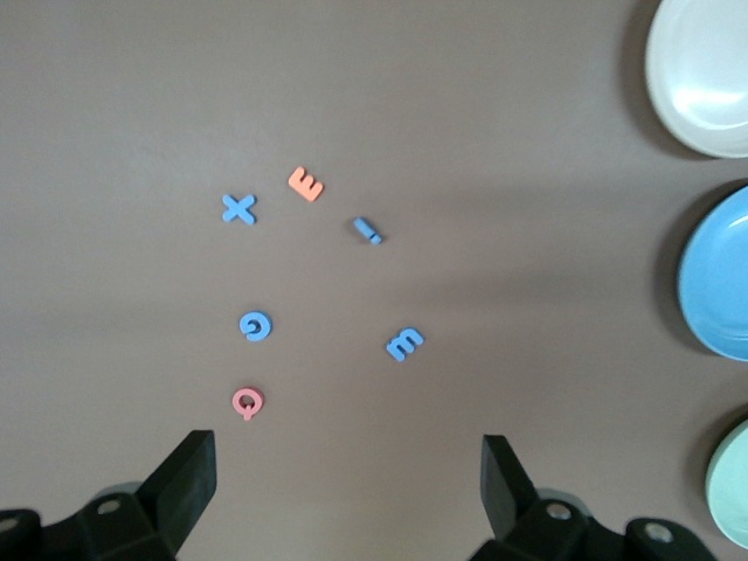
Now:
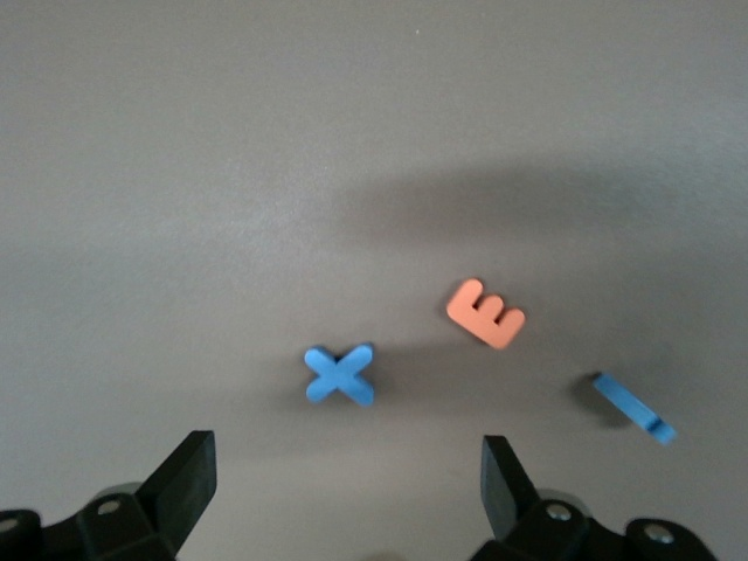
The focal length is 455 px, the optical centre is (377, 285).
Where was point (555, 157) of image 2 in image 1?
[340, 115]
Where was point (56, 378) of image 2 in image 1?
[95, 204]
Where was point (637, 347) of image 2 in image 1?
[375, 207]
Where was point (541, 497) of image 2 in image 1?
on the gripper
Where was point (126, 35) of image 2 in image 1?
[142, 36]
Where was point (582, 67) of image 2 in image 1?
[352, 76]
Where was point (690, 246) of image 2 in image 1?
[398, 161]
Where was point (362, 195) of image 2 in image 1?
[252, 125]
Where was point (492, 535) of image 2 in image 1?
on the gripper
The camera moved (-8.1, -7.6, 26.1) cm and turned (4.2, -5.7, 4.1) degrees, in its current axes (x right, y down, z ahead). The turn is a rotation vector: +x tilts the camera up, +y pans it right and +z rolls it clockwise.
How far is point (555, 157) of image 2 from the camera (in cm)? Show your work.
Match in image 1: (340, 115)
Lens distortion: small
With the camera's turn undone = (340, 115) rotated by (-4.2, 5.7, -4.1) degrees = (375, 154)
Parallax in x = 375 - 555 = -180 px
Pixels from centre = 375 - 377 = -2 px
Depth = (focal length · move right - pixels from centre · move ahead) / parallax = (455 · (-8.1) - (-2) · 26.1) / (-180) = (-3685.5 - (-52.2)) / (-180) = -3633.3 / (-180) = 20.2 cm
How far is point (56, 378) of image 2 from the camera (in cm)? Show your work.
Match in image 1: (95, 204)
Lens distortion: small
With the camera's turn undone = (95, 204) rotated by (-4.2, 5.7, -4.1) degrees = (153, 259)
Parallax in y = 259 - 378 = -119 px
Pixels from centre = 259 - 285 = -26 px
Depth = (focal length · move down - pixels from centre · move ahead) / parallax = (455 · (-7.6) - (-26) · 26.1) / (-119) = (-3458 - (-678.6)) / (-119) = -2779.4 / (-119) = 23.4 cm
